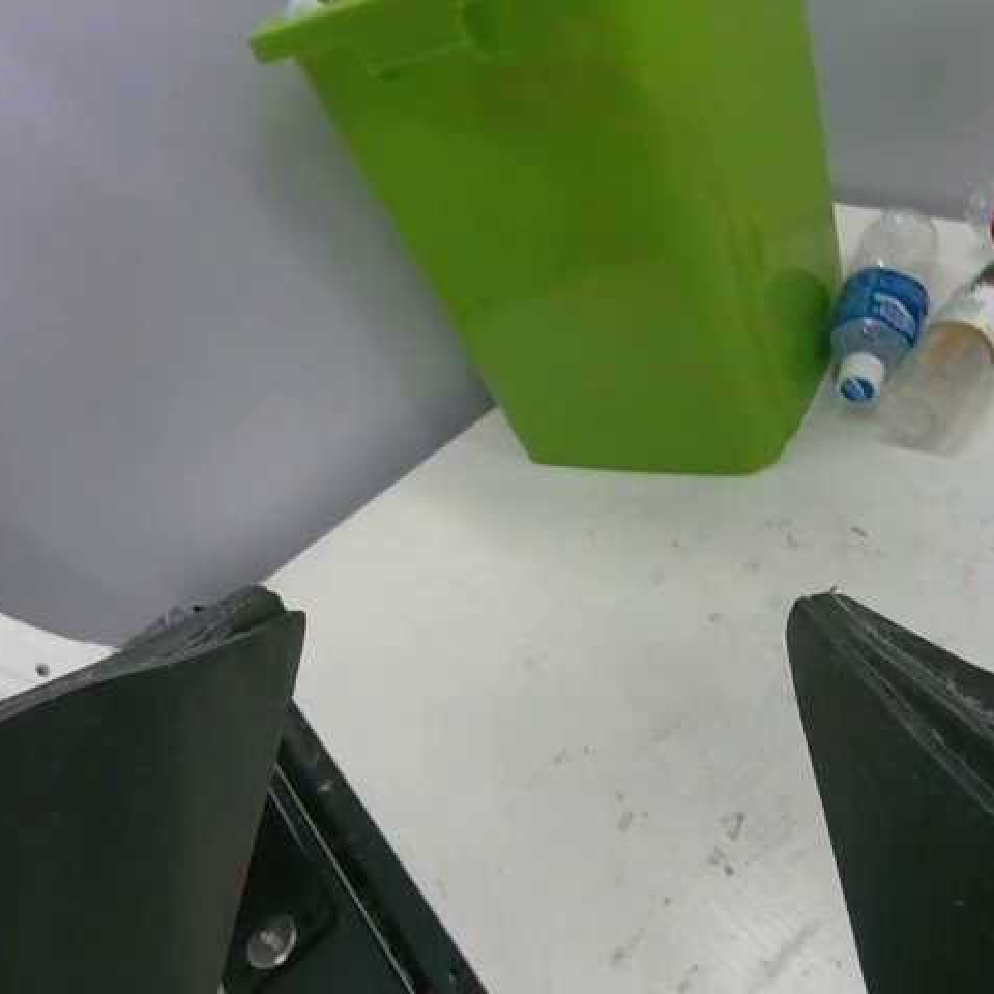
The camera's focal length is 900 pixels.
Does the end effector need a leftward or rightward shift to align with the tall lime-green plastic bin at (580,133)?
right
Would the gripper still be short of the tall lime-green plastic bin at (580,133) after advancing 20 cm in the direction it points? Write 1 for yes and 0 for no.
1
